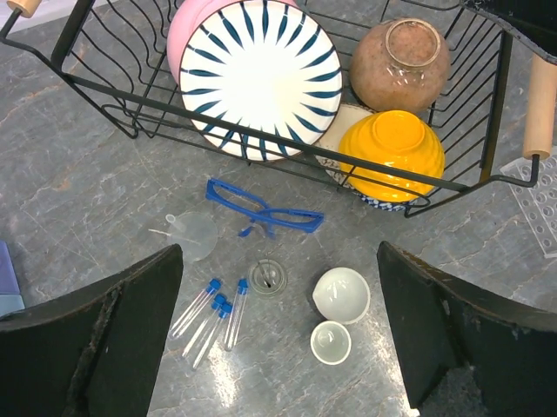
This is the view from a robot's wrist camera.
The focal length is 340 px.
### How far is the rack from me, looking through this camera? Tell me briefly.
Somewhere near 50.1 cm.

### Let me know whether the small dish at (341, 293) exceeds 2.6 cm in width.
Yes

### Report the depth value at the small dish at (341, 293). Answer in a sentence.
It's 40.6 cm away.

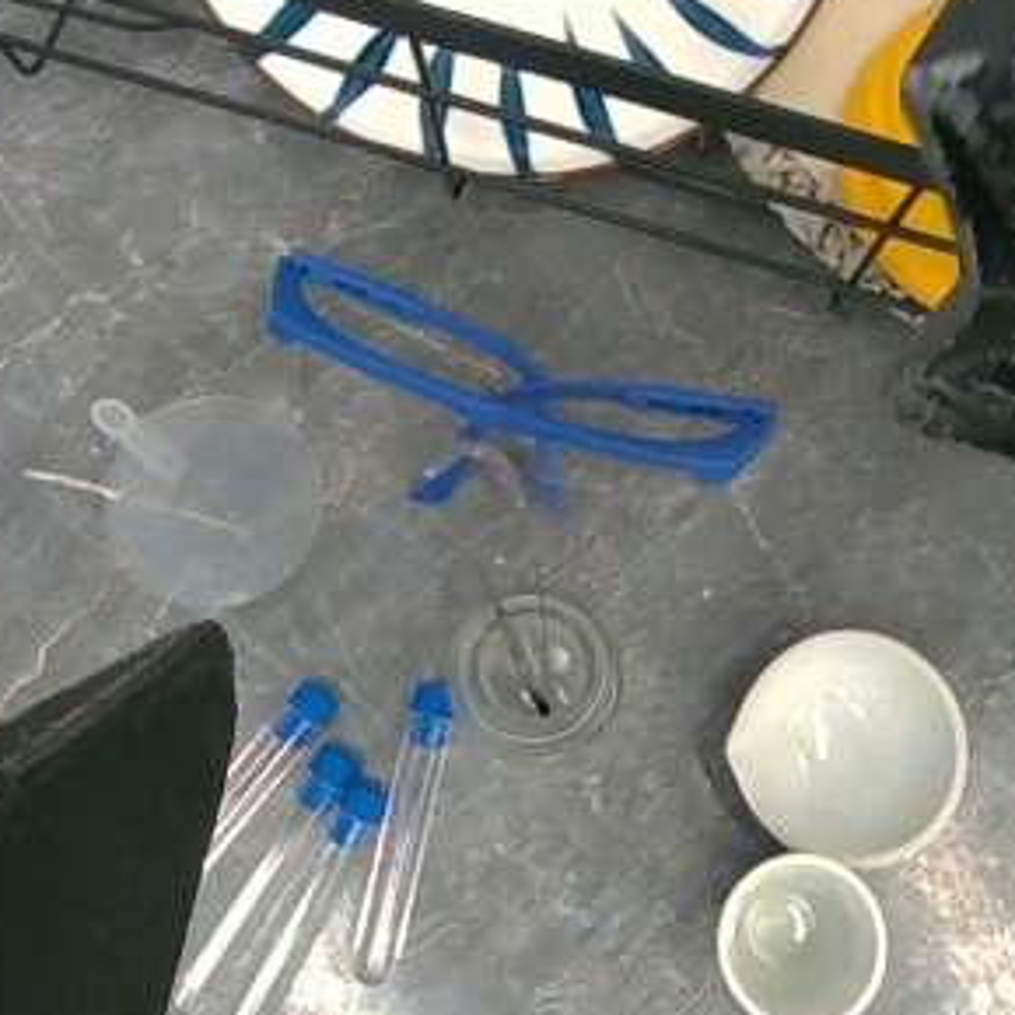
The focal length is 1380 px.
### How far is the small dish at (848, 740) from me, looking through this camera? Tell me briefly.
Somewhere near 38.9 cm.

